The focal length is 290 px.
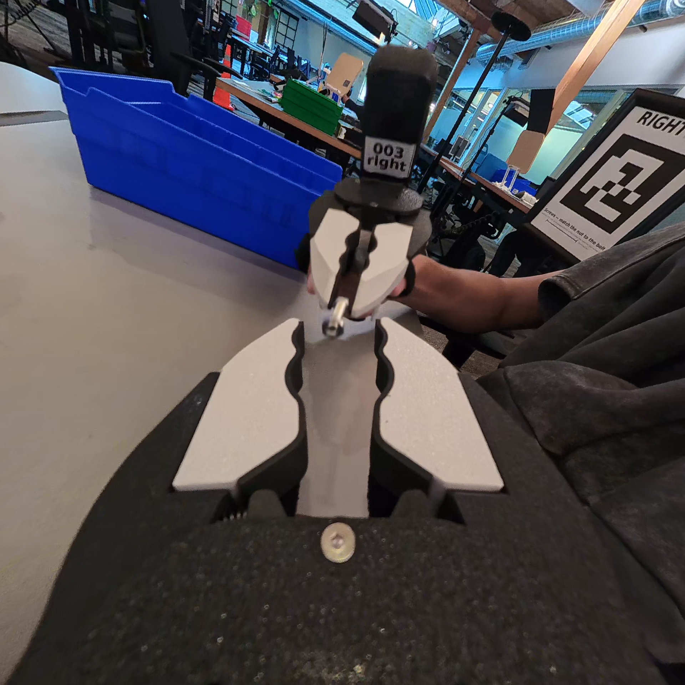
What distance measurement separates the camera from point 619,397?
0.24 metres

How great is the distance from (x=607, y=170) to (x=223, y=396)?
2.935ft

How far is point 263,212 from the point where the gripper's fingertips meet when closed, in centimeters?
25.9

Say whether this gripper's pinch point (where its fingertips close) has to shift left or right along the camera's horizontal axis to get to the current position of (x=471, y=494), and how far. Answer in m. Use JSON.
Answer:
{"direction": "right", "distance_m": 0.028}

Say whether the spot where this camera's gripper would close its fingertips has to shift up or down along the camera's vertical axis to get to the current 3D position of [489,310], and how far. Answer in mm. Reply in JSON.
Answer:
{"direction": "up", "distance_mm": 37}

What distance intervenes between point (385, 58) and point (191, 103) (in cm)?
40.6

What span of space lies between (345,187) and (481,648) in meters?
0.26

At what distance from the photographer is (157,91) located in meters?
0.40

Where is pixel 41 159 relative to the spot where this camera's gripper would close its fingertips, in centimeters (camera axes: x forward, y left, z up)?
(19.4, 35.3, 20.5)

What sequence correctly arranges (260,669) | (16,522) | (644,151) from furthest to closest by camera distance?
(644,151) > (16,522) > (260,669)

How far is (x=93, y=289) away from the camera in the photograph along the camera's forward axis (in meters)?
0.24

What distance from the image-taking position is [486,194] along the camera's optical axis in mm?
2362

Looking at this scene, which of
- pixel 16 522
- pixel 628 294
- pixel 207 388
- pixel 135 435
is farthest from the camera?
pixel 628 294

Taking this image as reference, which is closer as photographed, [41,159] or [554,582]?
[554,582]

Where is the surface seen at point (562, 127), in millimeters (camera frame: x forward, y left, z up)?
(4452, -3413, 3330)

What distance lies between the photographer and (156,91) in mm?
403

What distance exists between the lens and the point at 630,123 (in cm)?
59.1

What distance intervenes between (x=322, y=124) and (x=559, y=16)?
18.510 ft

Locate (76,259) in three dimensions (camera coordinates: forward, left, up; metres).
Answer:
(0.252, 0.233, 0.073)

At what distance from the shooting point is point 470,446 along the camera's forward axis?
0.07 meters

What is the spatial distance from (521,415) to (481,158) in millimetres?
3502

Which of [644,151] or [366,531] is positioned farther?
[644,151]

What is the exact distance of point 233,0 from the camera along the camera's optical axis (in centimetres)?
495.6

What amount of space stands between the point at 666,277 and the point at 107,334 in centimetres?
51.3

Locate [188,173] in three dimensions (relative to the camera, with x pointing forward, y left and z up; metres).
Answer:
(0.316, 0.169, 0.186)

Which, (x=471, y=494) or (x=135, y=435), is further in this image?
(x=135, y=435)

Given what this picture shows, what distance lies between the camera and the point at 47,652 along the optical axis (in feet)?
0.13
